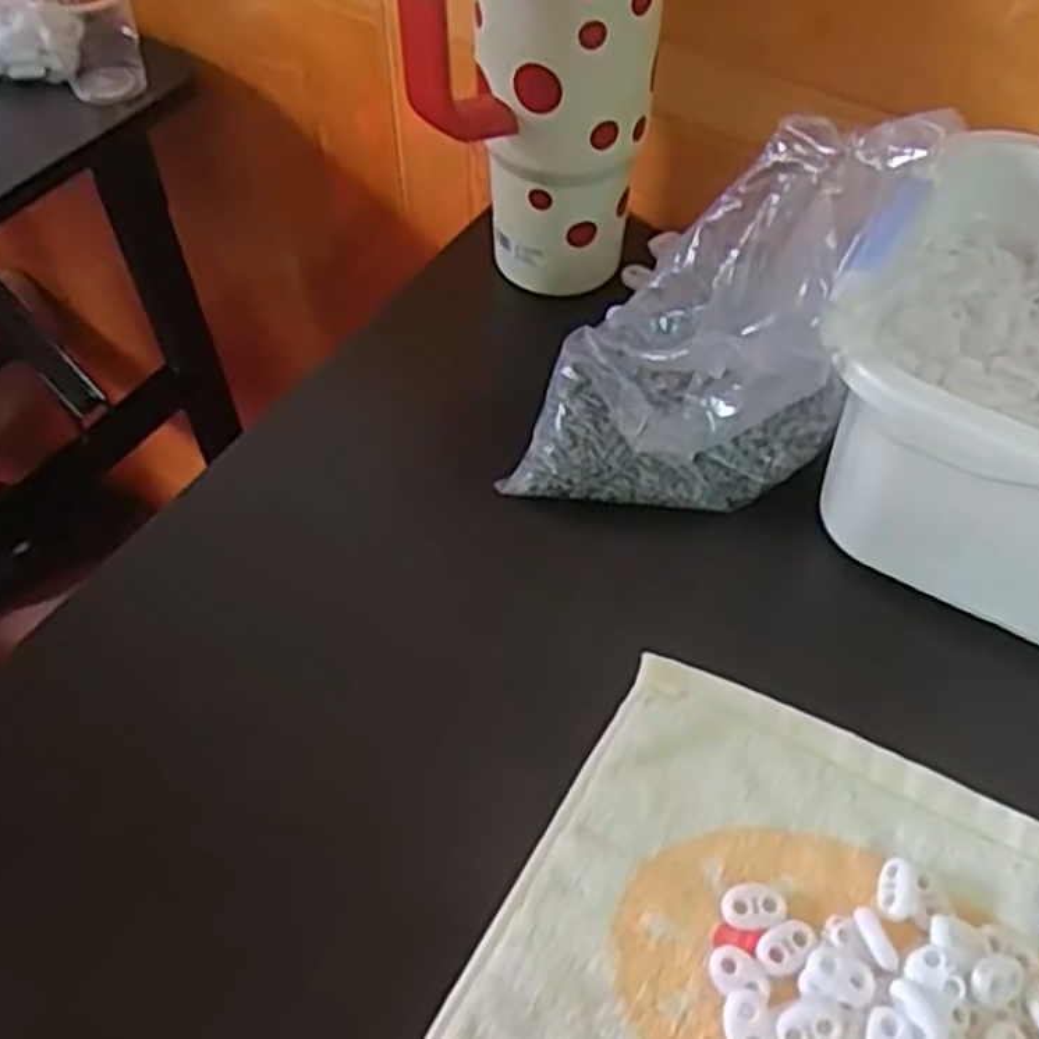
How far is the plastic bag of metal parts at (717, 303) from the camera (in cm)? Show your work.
Edges: (498, 489), (960, 120)
True size ~ 25.2 cm
Apparent size = sqrt((960 - 498)**2 + (489 - 120)**2) = 591 px
Focal length ~ 1010 px
Depth = focal length * true size / apparent size = 1010 * 25.2 / 591 = 43.1 cm
